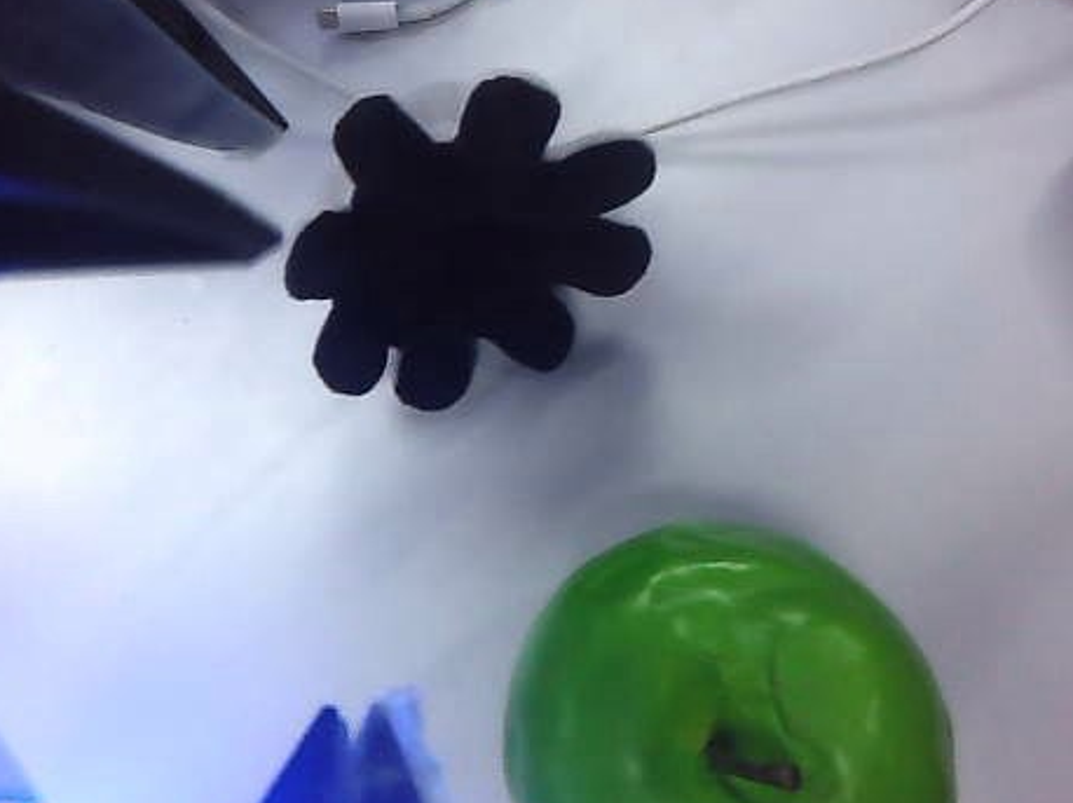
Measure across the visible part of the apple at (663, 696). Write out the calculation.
Real size ≈ 7.4 cm
Opposite edges: (509, 696), (940, 696)
Size in the image = 940 - 509 = 431 px
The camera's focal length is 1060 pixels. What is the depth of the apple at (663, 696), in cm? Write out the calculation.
Distance = focal length * real size / size in the image = 1060 * 7.4 / 431 = 18.2 cm
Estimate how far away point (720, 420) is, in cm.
26.3
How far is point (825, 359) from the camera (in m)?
0.264
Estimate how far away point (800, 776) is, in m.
0.173
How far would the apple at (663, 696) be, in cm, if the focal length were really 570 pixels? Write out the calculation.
Distance = focal length * real size / size in the image = 570 * 7.4 / 431 = 9.8 cm
